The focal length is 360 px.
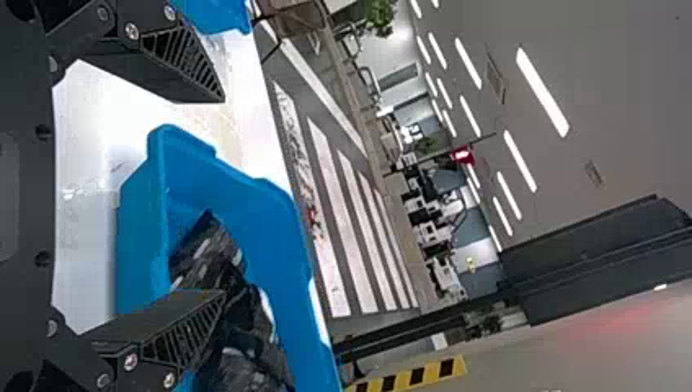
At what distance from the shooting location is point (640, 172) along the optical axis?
310.0 cm

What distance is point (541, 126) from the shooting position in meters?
4.732

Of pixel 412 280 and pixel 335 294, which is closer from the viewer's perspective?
pixel 335 294

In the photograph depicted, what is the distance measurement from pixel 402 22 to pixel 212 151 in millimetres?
7358

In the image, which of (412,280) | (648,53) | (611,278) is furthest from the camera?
(412,280)

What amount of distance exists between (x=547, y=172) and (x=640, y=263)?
4207 mm

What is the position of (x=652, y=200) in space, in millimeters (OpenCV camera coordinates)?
(1271, 24, 1486)

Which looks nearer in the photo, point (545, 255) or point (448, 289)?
point (545, 255)

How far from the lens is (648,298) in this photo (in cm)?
200.2

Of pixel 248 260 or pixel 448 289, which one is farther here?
pixel 448 289

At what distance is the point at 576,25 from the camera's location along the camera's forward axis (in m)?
3.127

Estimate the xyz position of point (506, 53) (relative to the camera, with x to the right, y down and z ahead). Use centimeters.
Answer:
(211.2, -192.4, 479.3)

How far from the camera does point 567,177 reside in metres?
4.604

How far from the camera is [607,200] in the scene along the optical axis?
3.829 metres

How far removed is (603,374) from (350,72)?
6.461 metres

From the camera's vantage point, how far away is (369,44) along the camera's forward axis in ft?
22.916

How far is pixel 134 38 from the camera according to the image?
13.1 cm

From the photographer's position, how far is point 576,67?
339.4 cm

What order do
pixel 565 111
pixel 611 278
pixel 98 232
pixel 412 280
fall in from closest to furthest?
pixel 98 232 → pixel 611 278 → pixel 565 111 → pixel 412 280

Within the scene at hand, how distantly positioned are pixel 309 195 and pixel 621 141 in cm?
285.3

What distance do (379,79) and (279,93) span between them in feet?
13.788

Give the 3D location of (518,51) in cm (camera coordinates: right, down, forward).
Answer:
(211.5, -181.5, 446.7)

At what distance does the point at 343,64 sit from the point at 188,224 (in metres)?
7.205
